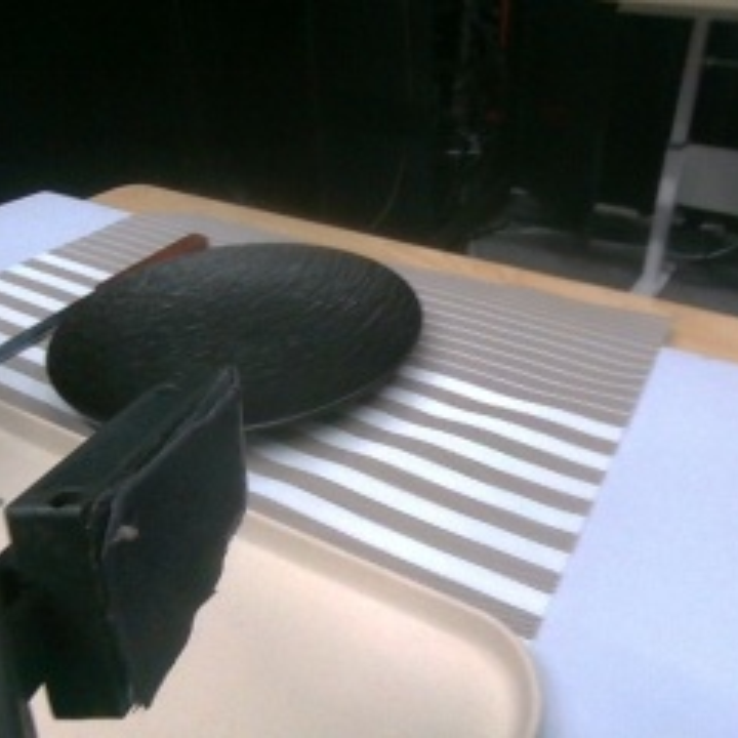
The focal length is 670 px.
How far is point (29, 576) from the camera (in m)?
0.063
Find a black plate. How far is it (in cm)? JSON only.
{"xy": [293, 312], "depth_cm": 42.6}
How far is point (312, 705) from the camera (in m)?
0.224
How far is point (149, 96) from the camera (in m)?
1.281
